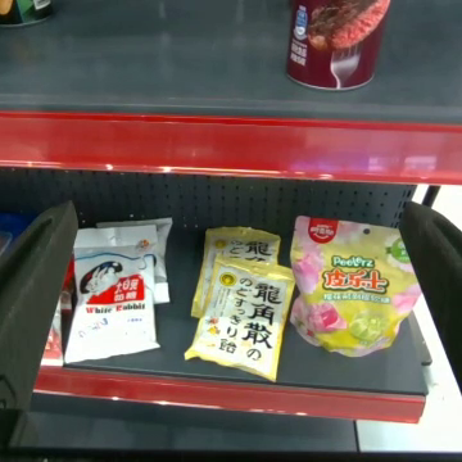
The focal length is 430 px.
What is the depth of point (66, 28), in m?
0.427
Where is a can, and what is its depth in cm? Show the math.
Position in the image: (338, 26)
Opposite edges: (292, 38), (379, 46)
Size in pixels = sqrt((379 - 292)^2 + (46 - 38)^2) = 87 px
Actual size: about 5.8 cm
Distance from the camera = focal length * actual size / size in pixels = 430 * 5.8 / 87 = 28.7 cm
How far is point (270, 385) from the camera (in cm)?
58.8
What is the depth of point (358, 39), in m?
0.280
